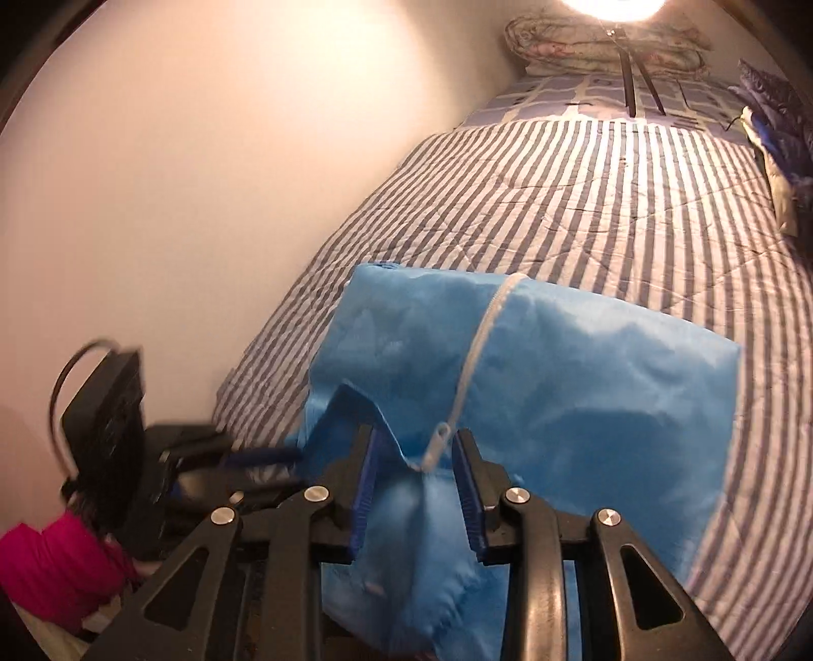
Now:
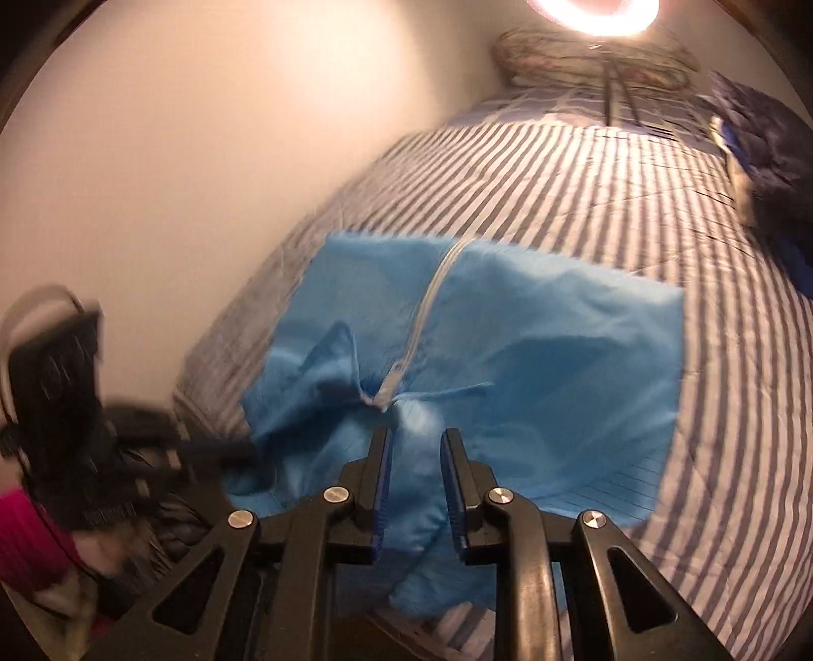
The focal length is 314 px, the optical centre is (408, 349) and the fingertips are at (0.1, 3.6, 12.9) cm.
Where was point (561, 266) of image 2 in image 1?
[618, 317]
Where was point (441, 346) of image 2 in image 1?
[489, 410]
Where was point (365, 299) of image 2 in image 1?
[404, 347]
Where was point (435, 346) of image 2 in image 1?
[483, 409]
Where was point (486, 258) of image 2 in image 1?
[536, 305]
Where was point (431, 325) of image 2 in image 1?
[478, 384]
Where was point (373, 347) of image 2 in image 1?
[415, 407]
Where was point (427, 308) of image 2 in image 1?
[473, 364]
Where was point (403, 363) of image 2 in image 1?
[448, 427]
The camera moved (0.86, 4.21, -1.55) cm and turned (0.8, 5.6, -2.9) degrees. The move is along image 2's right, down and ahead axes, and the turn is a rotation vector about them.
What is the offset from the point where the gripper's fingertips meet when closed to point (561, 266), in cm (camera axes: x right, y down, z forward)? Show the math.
Match in image 1: (618, 317)
Lens distortion: too large to triangulate
Depth ~ 17.7 cm
Right of the camera ~ 9.7 cm
Down from the camera ~ -5.2 cm
From the fingertips = (right, down, depth) - fingertips = (9.7, -5.2, 17.7) - (0.1, 3.6, 12.9) = (9.6, -8.8, 4.8) cm
Would the fingertips close on that exact spot? no
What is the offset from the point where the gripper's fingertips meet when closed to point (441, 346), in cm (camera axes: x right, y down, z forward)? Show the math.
Match in image 1: (489, 410)
Lens distortion: small
Corrected for the turn = (489, 410) rotated by (-0.8, -5.6, 2.9) degrees = (454, 417)
Parallax in y = 417 - 346 = 71 px
Pixels from centre = 417 - 349 = 68 px
Depth = (focal length * move down - pixels from centre * move ahead) / parallax = (314 * 4.21 - 68 * (-1.55)) / 71 = (1321.94 - (-105.4)) / 71 = 1427.34 / 71 = 20.1 cm
Right of the camera = (x - centre x) * depth / focal length = (441 - 408) * 20.1 / 314 = 2.1 cm
Down from the camera = (y - centre y) * depth / focal length = (346 - 349) * 20.1 / 314 = -0.2 cm
From the fingertips = (right, down, depth) - fingertips = (2.1, -0.2, 20.1) - (0.1, 3.6, 12.9) = (2.0, -3.8, 7.2) cm
Would the fingertips close on that exact spot? no
